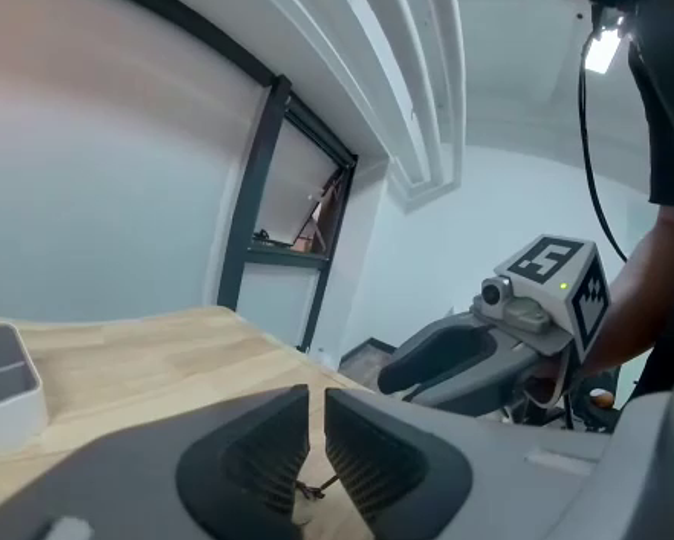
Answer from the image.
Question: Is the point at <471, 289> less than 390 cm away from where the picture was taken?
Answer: Yep

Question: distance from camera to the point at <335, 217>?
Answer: 190.3 cm from the camera.

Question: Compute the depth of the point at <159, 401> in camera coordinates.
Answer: It's roughly 24.7 cm from the lens.

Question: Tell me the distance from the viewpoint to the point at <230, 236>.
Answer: I'd say 103.0 cm.

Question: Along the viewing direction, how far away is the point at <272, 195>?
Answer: About 143.4 cm.

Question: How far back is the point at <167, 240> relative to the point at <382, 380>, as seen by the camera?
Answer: Just about 62.9 cm.

